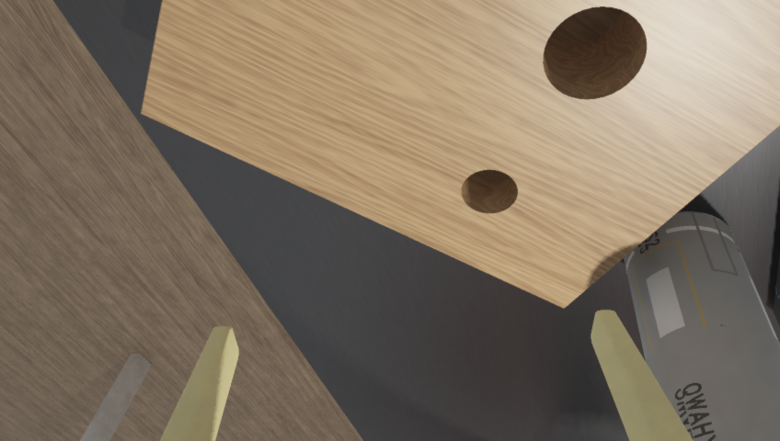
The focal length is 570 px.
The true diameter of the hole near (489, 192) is 2.3 cm.
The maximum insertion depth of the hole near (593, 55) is 4.8 cm.
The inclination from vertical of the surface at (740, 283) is 0°.
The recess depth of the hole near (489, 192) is 2.2 cm.
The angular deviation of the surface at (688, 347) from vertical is 0°.
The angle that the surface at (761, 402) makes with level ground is 90°.
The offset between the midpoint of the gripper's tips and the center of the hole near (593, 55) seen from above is 4.8 cm.
